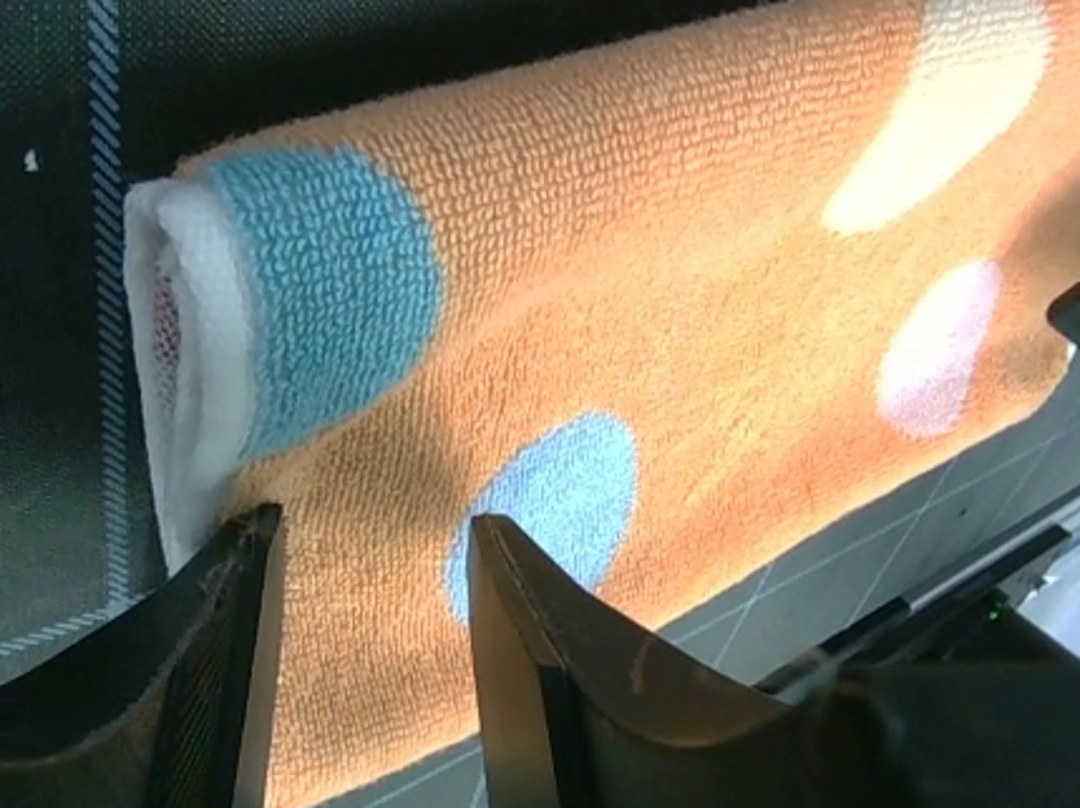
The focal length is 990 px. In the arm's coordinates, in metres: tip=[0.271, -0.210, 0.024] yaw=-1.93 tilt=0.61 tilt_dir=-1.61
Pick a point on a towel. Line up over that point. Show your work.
Towel: pixel (663, 295)
Spot straight below the gripper: (373, 529)
Error right in the image ≈ 0.050 m
Error up in the image ≈ 0.026 m
Image right, in the arm's axes = (cos(yaw), sin(yaw)) = (cos(-1.93), sin(-1.93)) = (-0.352, -0.936)
Image up, in the arm's axes = (-sin(yaw), cos(yaw)) = (0.936, -0.352)
Move = error right × image right + error up × image up = 0.050 × (-0.352, -0.936) + 0.026 × (0.936, -0.352) = (0.007, -0.056) m
Goal = tip + move = (0.271, -0.210) + (0.007, -0.056) = (0.278, -0.266) m
Distance to move = √(0.007² + (-0.056)²) = 0.056 m
Lined up before the move (within 0.02 m)? 0.056 ≥ 0.02, so no
